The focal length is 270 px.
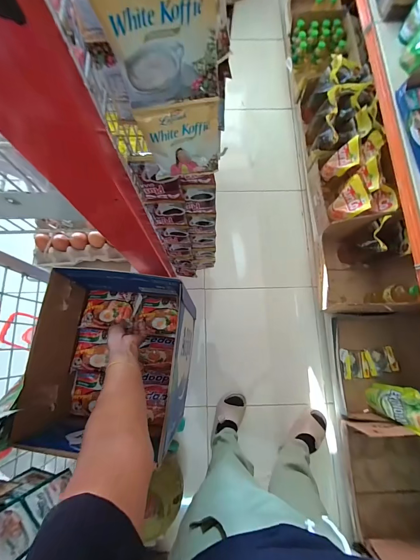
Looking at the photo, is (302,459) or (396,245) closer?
(302,459)

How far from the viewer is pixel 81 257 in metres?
0.766

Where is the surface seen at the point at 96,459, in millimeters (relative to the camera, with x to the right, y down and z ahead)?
(-116, 183, 276)

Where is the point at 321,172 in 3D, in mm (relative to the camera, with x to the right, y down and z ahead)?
(494, -474, 1195)

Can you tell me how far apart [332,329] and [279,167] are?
1.626 metres

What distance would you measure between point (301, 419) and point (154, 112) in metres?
1.231

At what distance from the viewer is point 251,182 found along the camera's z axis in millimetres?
2594

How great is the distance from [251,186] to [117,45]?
8.388 ft

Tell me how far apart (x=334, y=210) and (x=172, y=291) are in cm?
84.7

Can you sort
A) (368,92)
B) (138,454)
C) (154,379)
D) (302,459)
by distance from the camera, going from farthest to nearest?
1. (368,92)
2. (302,459)
3. (154,379)
4. (138,454)

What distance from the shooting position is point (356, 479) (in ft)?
3.517

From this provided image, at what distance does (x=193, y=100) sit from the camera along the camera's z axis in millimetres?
256

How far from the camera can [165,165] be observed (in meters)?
0.319

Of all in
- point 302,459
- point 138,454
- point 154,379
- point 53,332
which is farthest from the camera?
point 302,459

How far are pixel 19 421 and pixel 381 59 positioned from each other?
1463 millimetres

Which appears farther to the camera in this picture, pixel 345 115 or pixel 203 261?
pixel 345 115

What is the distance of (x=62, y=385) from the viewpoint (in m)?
0.607

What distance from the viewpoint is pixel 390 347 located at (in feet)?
3.662

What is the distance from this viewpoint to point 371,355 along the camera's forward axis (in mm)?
1095

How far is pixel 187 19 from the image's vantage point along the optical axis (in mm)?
187

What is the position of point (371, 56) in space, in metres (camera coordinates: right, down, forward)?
(0.589, -0.815, 0.983)

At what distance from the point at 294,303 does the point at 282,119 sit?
1.412 m

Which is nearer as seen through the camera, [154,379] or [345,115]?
[154,379]
